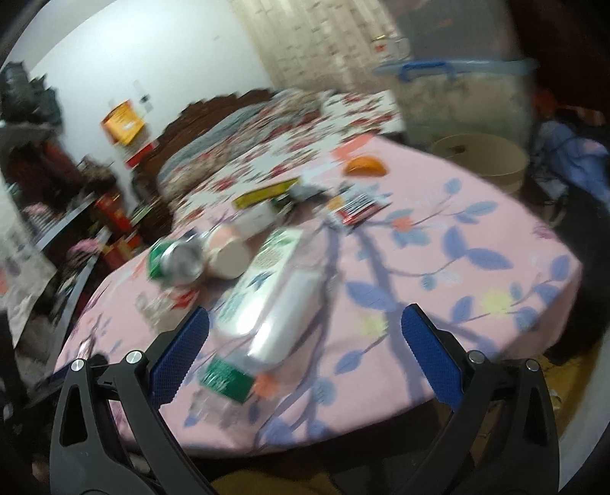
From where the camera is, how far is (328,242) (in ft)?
1.00

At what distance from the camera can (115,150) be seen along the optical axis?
5.533 feet

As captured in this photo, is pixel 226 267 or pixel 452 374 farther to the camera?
pixel 226 267

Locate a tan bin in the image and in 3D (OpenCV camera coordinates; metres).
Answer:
(484, 160), at (0.420, -0.198, 0.403)

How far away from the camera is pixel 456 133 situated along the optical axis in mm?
481

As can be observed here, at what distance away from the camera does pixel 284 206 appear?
1.147 ft

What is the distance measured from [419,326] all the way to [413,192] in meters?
0.28

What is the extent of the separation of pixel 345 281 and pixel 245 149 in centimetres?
150.9

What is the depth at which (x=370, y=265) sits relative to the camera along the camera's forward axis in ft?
0.81

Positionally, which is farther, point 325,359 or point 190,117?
point 190,117

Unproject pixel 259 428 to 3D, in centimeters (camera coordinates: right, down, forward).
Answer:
(-4.0, 15.9, 15.5)

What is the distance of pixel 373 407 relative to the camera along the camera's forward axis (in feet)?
0.47

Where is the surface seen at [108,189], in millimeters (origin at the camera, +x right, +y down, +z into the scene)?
(-1931, -547, 1662)

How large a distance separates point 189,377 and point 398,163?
0.47 m

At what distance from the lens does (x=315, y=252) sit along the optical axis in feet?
0.99

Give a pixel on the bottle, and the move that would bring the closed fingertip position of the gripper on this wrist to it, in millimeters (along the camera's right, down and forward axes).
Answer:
(274, 301), offset (-26, 10, 63)

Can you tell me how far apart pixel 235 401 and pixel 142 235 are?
2187mm

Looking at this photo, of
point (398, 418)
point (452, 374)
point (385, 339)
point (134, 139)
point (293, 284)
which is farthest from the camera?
point (134, 139)

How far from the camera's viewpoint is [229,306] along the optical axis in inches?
7.55
